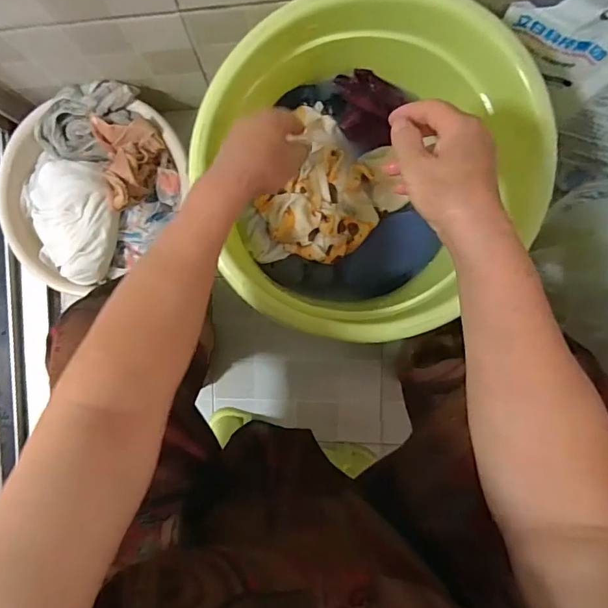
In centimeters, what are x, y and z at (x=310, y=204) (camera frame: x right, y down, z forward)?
(0.0, -13.3, 62.4)

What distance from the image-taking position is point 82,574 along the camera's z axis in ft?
0.667

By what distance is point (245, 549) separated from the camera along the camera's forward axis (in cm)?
31.6

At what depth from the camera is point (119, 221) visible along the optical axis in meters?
0.665

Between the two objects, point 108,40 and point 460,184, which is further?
point 108,40

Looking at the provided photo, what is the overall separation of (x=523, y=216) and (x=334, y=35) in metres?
0.279

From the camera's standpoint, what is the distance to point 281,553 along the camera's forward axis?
323 millimetres

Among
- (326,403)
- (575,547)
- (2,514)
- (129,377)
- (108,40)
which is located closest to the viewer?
(2,514)

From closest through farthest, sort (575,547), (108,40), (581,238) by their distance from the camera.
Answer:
(575,547), (108,40), (581,238)

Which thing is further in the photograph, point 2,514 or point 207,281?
point 207,281

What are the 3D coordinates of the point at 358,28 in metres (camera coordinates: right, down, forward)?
(0.049, -0.289, 0.503)

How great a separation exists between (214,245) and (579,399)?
0.265 meters

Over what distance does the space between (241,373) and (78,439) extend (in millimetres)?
572

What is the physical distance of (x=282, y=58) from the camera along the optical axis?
19.56 inches

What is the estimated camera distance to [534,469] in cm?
33.2

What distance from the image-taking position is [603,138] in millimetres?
703

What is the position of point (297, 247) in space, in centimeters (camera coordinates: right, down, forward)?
(-1.6, -7.4, 61.7)

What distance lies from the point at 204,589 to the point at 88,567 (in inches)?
3.21

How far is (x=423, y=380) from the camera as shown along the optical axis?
0.487 meters

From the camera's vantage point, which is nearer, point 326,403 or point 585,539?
point 585,539

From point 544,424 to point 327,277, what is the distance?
34.5 centimetres

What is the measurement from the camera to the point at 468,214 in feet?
1.122

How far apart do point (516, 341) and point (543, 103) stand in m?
0.291
